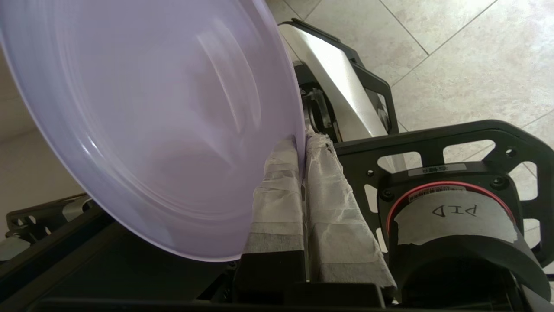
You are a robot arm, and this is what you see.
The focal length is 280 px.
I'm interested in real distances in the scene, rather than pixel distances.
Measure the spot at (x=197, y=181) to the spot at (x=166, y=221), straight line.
3.6 cm
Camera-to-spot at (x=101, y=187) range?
19.7 cm
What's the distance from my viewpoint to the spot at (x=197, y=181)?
19.7 cm
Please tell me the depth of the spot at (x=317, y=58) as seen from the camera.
64.7 cm
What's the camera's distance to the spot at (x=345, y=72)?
65.7 cm
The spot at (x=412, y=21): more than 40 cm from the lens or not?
Yes
